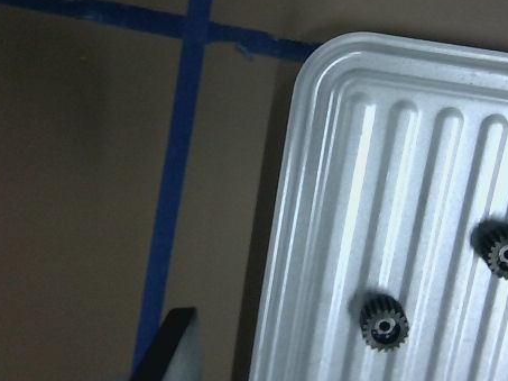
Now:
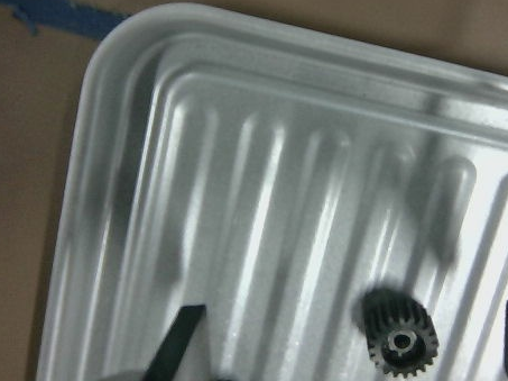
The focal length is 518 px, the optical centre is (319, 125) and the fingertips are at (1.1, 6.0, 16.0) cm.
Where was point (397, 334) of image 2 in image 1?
[505, 249]
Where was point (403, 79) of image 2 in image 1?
[499, 70]
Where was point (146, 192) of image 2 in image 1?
[326, 161]
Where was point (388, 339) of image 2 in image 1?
[499, 254]
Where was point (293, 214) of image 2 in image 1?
[426, 171]
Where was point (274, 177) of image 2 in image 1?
[413, 145]
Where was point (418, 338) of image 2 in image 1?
out of view
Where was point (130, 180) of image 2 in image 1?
[316, 153]
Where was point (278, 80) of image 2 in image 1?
[413, 77]
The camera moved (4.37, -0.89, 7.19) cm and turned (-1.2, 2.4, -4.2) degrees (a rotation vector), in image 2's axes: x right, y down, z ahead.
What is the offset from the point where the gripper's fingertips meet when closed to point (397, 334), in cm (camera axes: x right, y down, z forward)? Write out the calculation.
In image 1: (505, 249)
Lens distortion: small
Without the rotation = (505, 249) rotated by (1.2, -2.4, 4.2) degrees = (471, 248)
Disparity in y = 248 - 334 = -86 px
Pixels from centre = 248 - 125 = 123 px
Depth = (focal length * move down - pixels from centre * move ahead) / disparity = (518 * (-0.89) - 123 * 7.19) / (-86) = (-461.02 - 884.37) / (-86) = -1345.39 / (-86) = 15.6 cm
Right of the camera = (x - centre x) * depth / focal length = (397 - 319) * 15.6 / 518 = 2.3 cm
Down from the camera = (y - centre y) * depth / focal length = (334 - 125) * 15.6 / 518 = 6.3 cm
From the fingertips = (right, down, depth) - fingertips = (2.3, 6.3, 15.6) - (1.1, 6.0, 16.0) = (1.2, 0.3, -0.4) cm
Between the fingers? yes
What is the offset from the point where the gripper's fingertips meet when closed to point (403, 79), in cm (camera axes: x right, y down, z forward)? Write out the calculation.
In image 1: (499, 70)
Lens distortion: small
Without the rotation = (499, 70) rotated by (1.2, -2.4, 4.2) degrees = (479, 72)
Disparity in x = 479 - 403 = 76 px
Pixels from centre = 479 - 319 = 160 px
Depth = (focal length * move right - pixels from centre * move ahead) / disparity = (518 * 4.37 - 160 * 7.19) / 76 = (2263.66 - 1150.4) / 76 = 1113.26 / 76 = 14.6 cm
Right of the camera = (x - centre x) * depth / focal length = (403 - 319) * 14.6 / 518 = 2.4 cm
Down from the camera = (y - centre y) * depth / focal length = (79 - 125) * 14.6 / 518 = -1.3 cm
From the fingertips = (right, down, depth) - fingertips = (2.4, -1.3, 14.6) - (1.1, 6.0, 16.0) = (1.3, -7.3, -1.4) cm
Between the fingers? no
